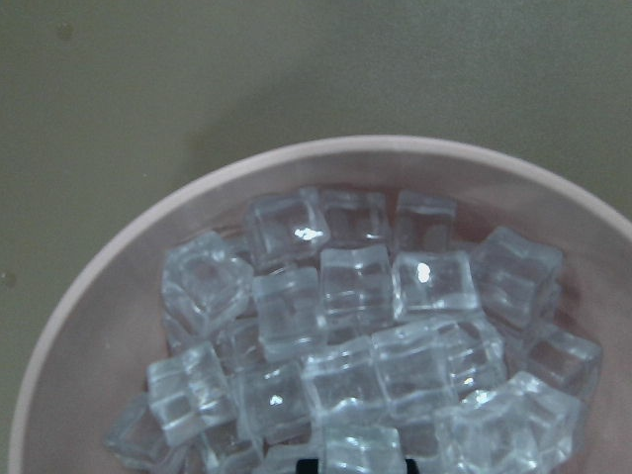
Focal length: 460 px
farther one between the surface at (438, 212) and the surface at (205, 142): The surface at (205, 142)
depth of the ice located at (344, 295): 16 cm
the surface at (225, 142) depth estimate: 21 cm
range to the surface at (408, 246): 16 cm
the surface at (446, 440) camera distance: 15 cm
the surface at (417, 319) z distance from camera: 16 cm
